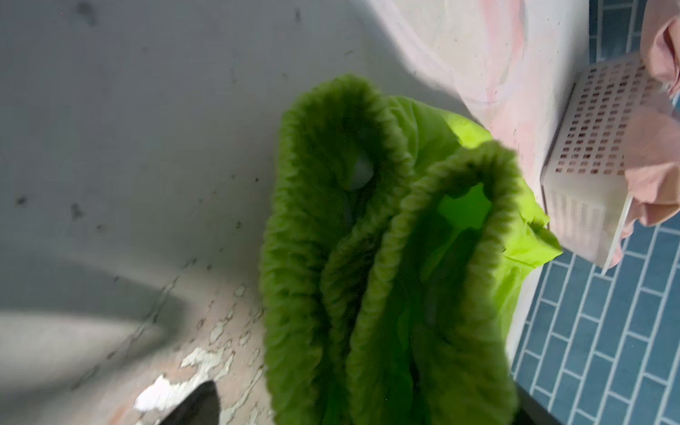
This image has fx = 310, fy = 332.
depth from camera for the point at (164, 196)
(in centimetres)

9.2 centimetres

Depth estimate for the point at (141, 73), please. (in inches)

3.2 inches

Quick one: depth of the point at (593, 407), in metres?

0.654 metres

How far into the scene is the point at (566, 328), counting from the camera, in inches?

27.9 inches

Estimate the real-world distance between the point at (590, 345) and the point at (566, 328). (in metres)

0.052 metres

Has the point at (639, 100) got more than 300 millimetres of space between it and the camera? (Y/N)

Y

